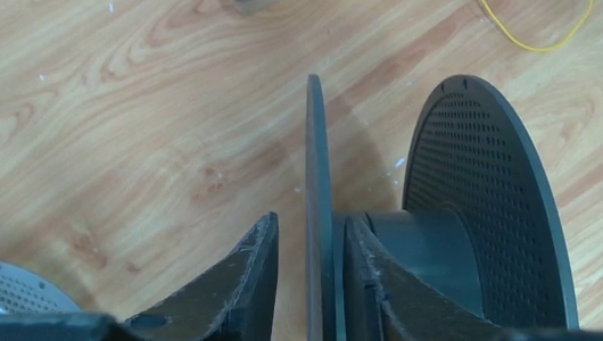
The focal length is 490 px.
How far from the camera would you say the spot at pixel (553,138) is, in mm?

Around 328 mm

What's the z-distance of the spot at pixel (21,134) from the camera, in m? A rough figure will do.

Around 0.32 m

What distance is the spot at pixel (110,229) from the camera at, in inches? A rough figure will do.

Around 13 in

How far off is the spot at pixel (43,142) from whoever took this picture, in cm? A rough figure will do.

Around 32 cm

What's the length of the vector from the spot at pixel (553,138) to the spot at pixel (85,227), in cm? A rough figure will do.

Around 31 cm

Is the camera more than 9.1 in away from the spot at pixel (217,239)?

Yes

